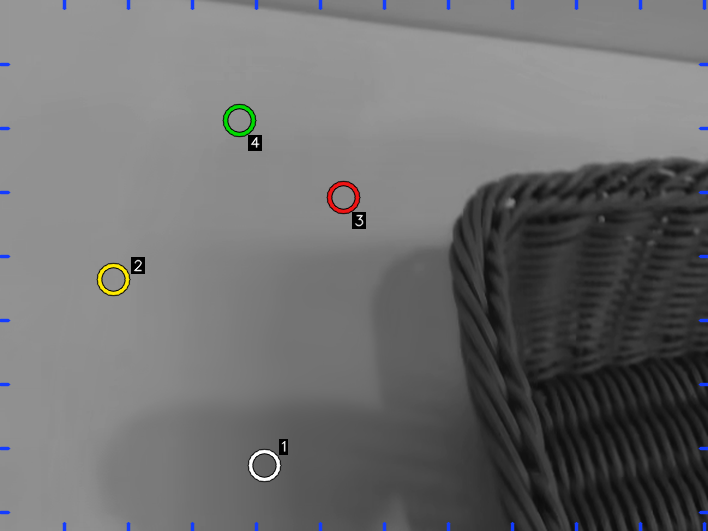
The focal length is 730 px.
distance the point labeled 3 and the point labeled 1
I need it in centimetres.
The point labeled 3 and the point labeled 1 are 15.3 centimetres apart.
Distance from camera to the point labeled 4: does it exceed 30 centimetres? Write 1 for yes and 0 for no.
1
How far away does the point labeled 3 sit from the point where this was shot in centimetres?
The point labeled 3 lies at roughly 38.7 centimetres from the camera.
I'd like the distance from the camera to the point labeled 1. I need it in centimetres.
The distance from the camera to the point labeled 1 is 29.3 centimetres.
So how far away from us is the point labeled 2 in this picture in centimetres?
In this image, the depth of the point labeled 2 is roughly 33.4 centimetres.
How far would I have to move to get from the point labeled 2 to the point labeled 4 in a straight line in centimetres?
Straight-line distance, the point labeled 2 to the point labeled 4: 12.5 centimetres.
